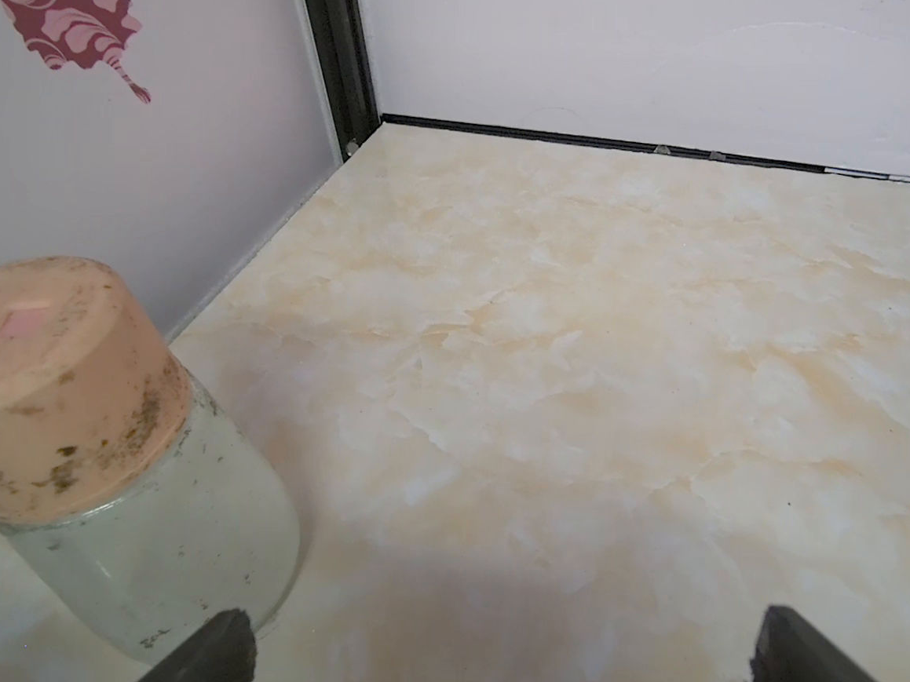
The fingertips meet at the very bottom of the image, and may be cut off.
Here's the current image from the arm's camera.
**What is the Euclidean distance from the gripper fingertips to the peach lid at (64, 396), in centimetres?**
~9.9 cm

